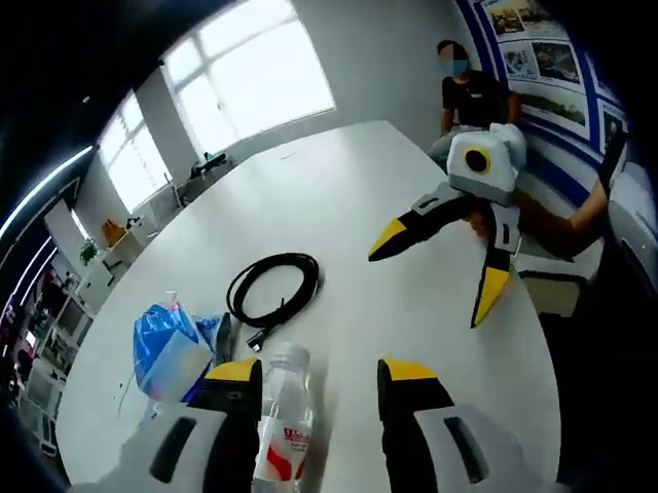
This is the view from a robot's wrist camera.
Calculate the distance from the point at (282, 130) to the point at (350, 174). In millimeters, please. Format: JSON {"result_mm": 1827}
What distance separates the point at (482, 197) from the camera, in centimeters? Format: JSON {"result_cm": 17.5}
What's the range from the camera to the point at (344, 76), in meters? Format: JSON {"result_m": 1.429}
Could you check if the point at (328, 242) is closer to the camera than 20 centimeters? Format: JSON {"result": false}
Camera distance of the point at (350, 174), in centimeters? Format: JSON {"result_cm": 53.6}
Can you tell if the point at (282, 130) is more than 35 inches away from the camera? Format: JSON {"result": true}
